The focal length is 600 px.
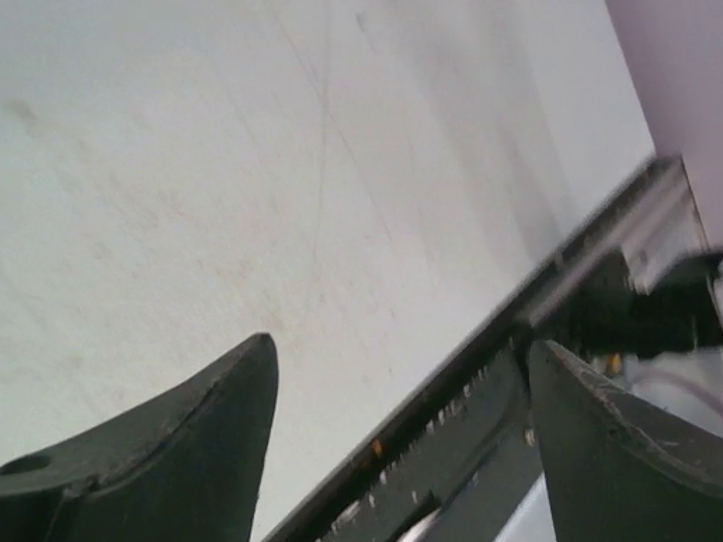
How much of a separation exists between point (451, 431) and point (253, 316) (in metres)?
0.187

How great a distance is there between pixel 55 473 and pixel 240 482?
0.176ft

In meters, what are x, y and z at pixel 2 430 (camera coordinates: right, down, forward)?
(-0.167, 0.075, 0.292)

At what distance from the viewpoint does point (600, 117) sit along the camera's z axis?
2.096 feet

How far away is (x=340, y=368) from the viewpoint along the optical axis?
40.8cm

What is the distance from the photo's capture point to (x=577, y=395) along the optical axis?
10.4cm

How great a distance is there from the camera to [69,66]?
32.5cm

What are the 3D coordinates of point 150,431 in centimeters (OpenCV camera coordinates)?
(-3.1, 2.4, 9.0)

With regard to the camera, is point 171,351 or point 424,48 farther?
point 424,48

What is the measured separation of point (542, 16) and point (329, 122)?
30.4cm

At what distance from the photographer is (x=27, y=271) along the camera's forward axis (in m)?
0.305

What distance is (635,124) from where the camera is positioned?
68.4 centimetres

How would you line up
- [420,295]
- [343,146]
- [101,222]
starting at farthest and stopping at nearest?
1. [420,295]
2. [343,146]
3. [101,222]

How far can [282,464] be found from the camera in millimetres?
376

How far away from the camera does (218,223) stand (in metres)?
0.366

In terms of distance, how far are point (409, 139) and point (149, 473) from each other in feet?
1.354

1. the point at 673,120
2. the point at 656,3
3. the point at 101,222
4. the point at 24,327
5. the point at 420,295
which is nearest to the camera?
the point at 24,327

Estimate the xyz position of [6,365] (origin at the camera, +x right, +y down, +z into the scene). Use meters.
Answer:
(-0.166, 0.045, 0.296)

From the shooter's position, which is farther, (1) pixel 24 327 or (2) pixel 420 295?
(2) pixel 420 295

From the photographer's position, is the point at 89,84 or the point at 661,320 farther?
the point at 661,320

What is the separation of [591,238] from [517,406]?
209 mm

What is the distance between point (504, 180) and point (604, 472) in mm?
464

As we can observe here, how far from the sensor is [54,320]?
309 millimetres
